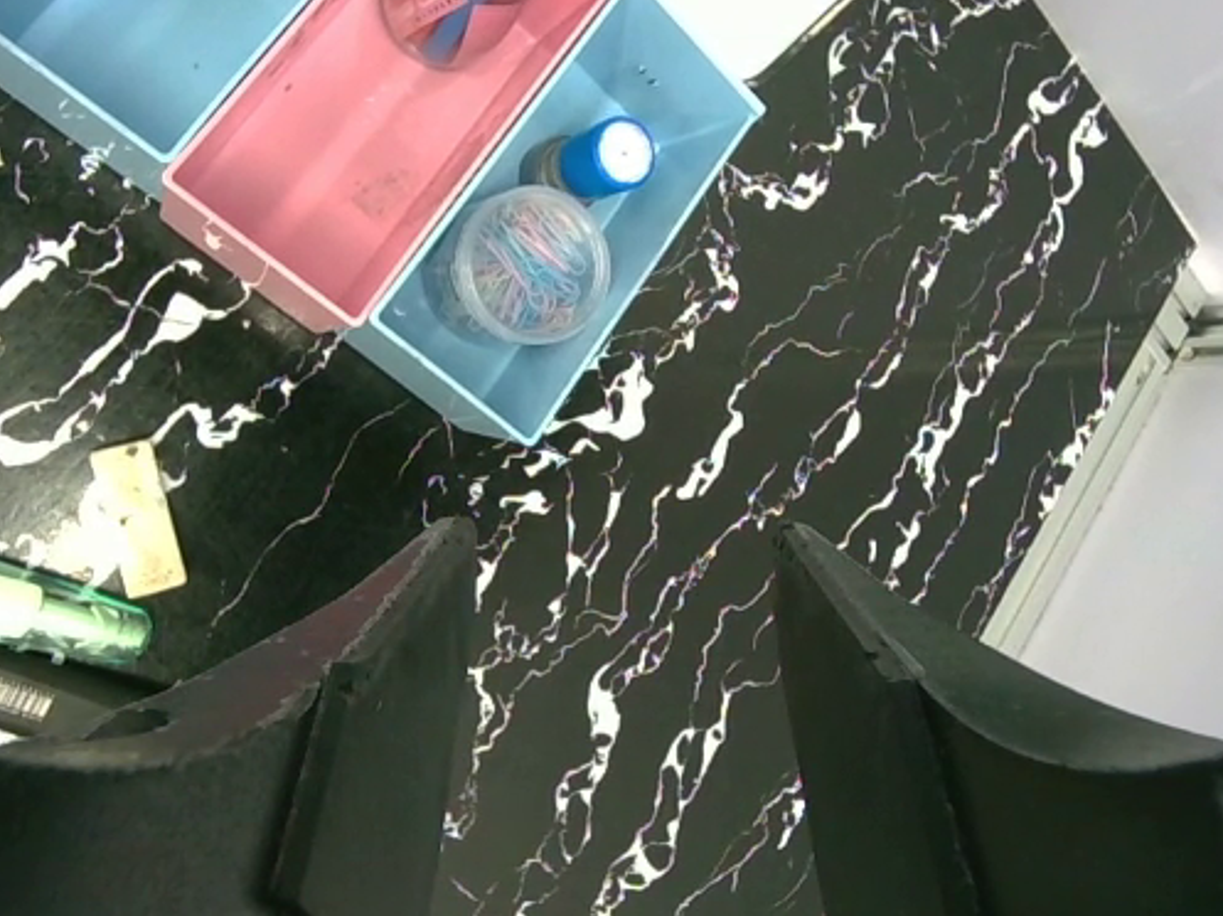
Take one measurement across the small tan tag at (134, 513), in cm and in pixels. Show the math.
Actual size: about 5.4 cm
Opposite edges: (116, 447), (156, 592)
Size in the image = sqrt((156 - 116)^2 + (592 - 447)^2) = 150 px
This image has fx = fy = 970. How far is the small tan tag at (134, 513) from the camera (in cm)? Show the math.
Distance from the camera = focal length * actual size / size in the image = 970 * 5.4 / 150 = 34.9 cm
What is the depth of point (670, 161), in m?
0.419
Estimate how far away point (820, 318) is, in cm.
49.4
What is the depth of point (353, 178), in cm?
38.2
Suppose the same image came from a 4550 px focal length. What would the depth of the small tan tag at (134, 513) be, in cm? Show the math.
Distance from the camera = focal length * actual size / size in the image = 4550 * 5.4 / 150 = 163.8 cm
